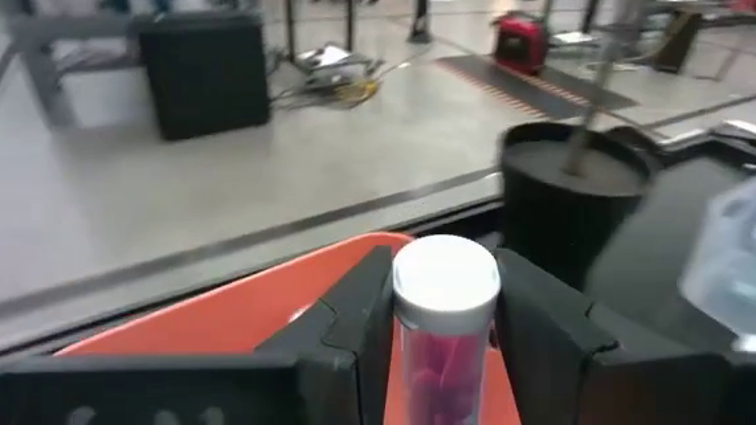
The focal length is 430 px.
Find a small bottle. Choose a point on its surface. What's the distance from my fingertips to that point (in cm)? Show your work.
Where the fingertips would meet: pixel (444, 265), depth ≈ 11.0 cm
Small bottle: pixel (446, 283), depth ≈ 9.8 cm
Ahead = object depth - fingertip depth = 9.8 - 11.0 = -1.2 cm
Right of the fingertips ≈ -0.1 cm
Down from the fingertips ≈ 0.2 cm
Distance = √(ahead² + right² + down²) = √((-1.2)² + (-0.1)² + 0.2²) = 1.2 cm
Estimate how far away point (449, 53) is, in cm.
391.4
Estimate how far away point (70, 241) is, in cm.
153.7
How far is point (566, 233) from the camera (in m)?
0.314
